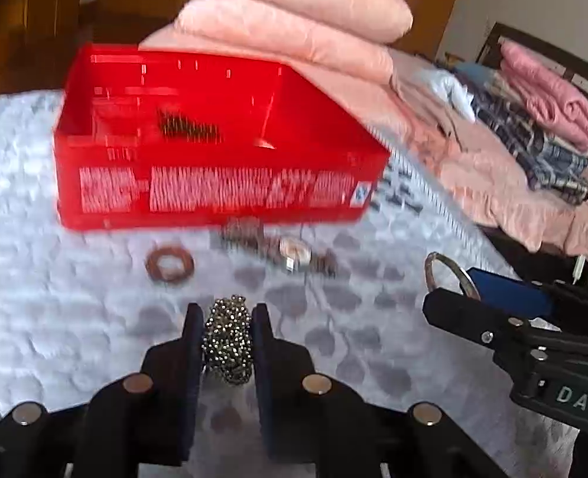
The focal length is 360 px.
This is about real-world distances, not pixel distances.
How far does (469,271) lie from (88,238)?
0.793 ft

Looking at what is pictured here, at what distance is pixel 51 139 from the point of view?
0.27 m

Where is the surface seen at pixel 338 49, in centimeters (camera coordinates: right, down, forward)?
(14.3, -52.4, 91.9)

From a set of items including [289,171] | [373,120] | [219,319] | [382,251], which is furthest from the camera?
[373,120]

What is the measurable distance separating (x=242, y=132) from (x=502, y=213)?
3.081 feet

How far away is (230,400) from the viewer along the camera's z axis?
0.17 metres

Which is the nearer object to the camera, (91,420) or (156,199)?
(91,420)

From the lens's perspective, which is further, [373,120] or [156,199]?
[373,120]

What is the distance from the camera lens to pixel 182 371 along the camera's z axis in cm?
7.8

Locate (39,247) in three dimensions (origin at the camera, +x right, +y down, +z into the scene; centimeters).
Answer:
(-15.9, 0.7, 18.9)

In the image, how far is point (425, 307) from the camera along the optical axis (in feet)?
0.56

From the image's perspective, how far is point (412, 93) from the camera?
0.96 metres

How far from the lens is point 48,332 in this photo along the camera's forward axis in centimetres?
15.4

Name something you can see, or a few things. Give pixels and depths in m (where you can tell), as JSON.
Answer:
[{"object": "wristwatch", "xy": [293, 252], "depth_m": 0.256}, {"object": "red plastic box", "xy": [213, 148], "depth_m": 0.210}, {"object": "brown ring", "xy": [169, 263]}, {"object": "bunched beaded chain", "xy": [226, 345]}]

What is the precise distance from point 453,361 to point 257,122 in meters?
0.35

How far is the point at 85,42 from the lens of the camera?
1961mm

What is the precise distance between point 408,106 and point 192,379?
3.307ft

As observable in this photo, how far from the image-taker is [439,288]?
0.17 metres
